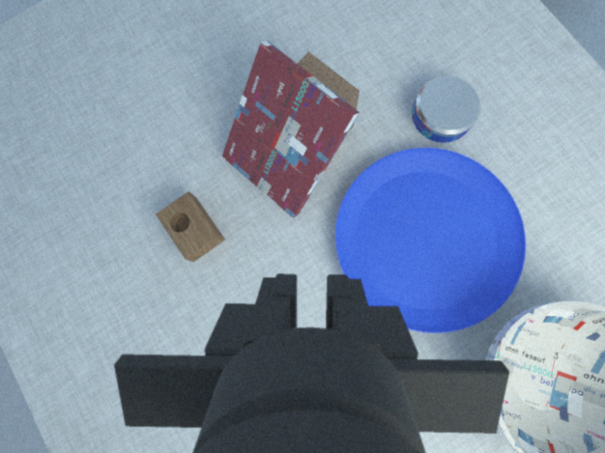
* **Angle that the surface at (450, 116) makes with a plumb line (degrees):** 90°
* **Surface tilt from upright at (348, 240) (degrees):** 62°
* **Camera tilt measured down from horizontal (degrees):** 78°
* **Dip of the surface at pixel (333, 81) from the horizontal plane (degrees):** 0°
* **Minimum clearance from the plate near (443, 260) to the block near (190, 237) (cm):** 14.8 cm
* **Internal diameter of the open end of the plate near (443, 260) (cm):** 23.8 cm
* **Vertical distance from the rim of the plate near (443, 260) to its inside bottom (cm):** 1.8 cm
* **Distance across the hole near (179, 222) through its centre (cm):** 2.6 cm
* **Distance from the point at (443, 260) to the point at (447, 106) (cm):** 20.3 cm
